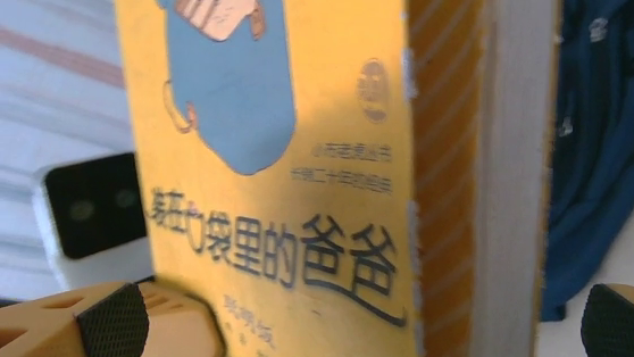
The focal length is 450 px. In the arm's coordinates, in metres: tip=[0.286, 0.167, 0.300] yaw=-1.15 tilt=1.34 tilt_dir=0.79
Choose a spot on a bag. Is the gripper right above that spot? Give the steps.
Bag: pixel (620, 55)
Spot straight below the gripper: (363, 304)
Gap right in the picture: about -0.008 m, after correcting for the viewing angle (in raw pixels, the point is right of the landing spot)
Gap up in the picture: about 0.245 m
Picture right, in the arm's axes = (cos(yaw), sin(yaw)) = (cos(-1.15), sin(-1.15)) = (0.408, -0.913)
Picture up, in the arm's axes = (-sin(yaw), cos(yaw)) = (0.913, 0.408)
Move = gap right * picture right + gap up * picture up = -0.008 * (0.408, -0.913) + 0.245 * (0.913, 0.408) = (0.220, 0.107) m
New position = tip + move = (0.286, 0.167) + (0.220, 0.107) = (0.506, 0.274) m
Length of the move = sqrt(0.220^2 + 0.107^2) = 0.245 m
Lined up (within 0.02 m)? 0.245 >= 0.02, so no
